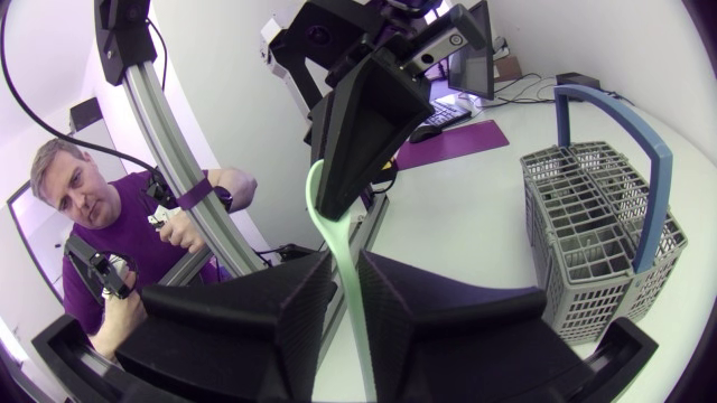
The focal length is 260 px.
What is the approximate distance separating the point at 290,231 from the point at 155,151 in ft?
4.662

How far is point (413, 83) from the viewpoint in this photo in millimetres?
127

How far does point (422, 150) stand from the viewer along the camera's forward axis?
2.572 feet

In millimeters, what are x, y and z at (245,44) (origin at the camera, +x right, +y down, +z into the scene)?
(-654, -927, 1348)

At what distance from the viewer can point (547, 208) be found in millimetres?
193

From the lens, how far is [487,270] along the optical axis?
29.9 cm

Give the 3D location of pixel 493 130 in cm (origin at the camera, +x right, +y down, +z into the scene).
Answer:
(45.6, -18.3, 69.2)

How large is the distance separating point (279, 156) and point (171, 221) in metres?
1.149

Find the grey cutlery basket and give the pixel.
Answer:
(593, 228)

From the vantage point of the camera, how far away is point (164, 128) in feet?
0.639

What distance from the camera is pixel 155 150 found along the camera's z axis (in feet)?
0.641

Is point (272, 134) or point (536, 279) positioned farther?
point (272, 134)

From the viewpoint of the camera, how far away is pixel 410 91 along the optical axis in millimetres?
124

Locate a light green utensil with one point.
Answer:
(350, 293)

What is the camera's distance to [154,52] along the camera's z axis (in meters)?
0.176

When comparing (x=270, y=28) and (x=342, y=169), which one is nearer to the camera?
(x=342, y=169)

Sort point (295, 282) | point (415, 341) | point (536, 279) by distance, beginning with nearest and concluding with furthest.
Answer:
point (415, 341) < point (295, 282) < point (536, 279)

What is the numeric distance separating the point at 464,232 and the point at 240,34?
167.0 cm

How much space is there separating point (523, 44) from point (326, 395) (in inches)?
85.82
